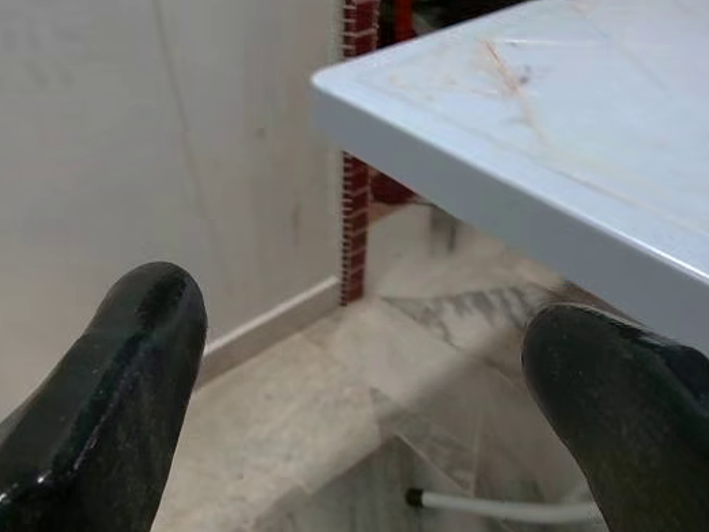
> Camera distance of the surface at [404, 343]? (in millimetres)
Depth: 1185 millimetres.
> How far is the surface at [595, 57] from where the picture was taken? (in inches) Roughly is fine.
The depth is 19 inches.
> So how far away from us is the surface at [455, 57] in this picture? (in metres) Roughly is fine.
About 0.48 metres from the camera.
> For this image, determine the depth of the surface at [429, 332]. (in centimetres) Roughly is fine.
Around 121 centimetres.
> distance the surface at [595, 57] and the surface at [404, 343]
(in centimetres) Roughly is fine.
approx 78 centimetres
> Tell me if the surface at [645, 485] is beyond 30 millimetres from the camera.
yep
